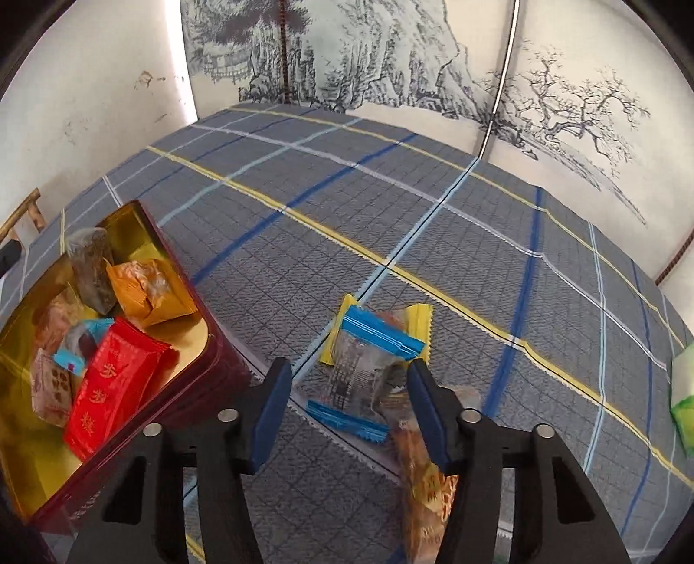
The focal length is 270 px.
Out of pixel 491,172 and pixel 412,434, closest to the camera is pixel 412,434.
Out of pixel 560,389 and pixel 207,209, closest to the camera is pixel 560,389.
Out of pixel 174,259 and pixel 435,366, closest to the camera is pixel 174,259.
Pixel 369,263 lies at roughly 19.0 centimeters from the camera.
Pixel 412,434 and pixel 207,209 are 24.9 centimeters apart.
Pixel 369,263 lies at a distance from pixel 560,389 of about 16.8 centimeters.
